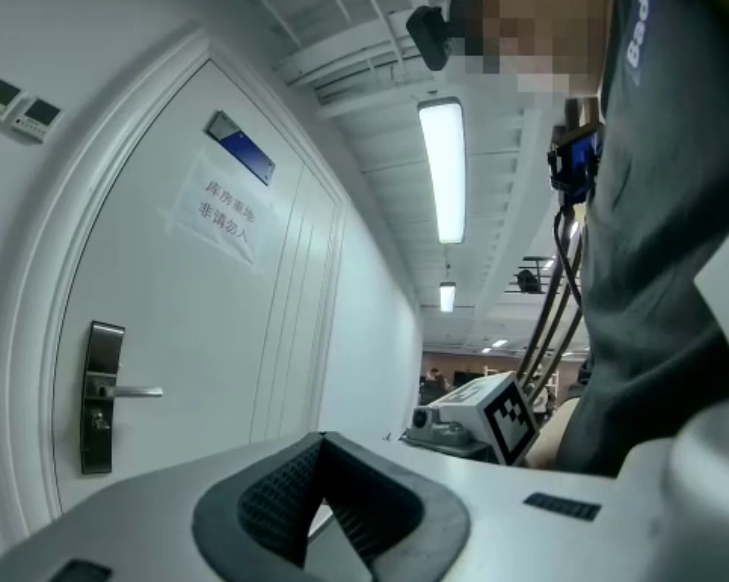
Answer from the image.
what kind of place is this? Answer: indoor office or workspace, beside a closed door
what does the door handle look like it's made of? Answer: The door handle looks like shiny metal.
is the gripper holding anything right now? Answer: No, the gripper doesn't appear to be holding anything.
What's the camera depth reading for the paper notice at (224, 217) in centimeters? A rough figure will do. Tell me briefly. Answer: 58 centimetres, roughly.
